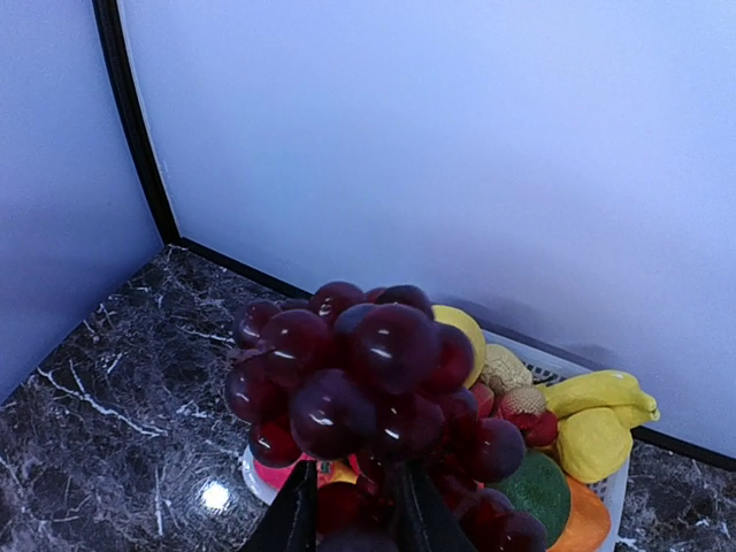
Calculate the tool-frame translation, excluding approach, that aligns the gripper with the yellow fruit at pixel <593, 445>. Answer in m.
Right: 0.205 m, down: 0.165 m.

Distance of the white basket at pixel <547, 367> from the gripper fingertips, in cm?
37.2 cm.

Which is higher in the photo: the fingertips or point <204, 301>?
Point <204, 301>.

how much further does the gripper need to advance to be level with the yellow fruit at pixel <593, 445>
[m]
0.127 m.

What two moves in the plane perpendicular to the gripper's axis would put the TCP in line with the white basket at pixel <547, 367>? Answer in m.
Right: 0.211 m, down: 0.175 m.

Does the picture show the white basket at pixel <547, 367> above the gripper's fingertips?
Yes.

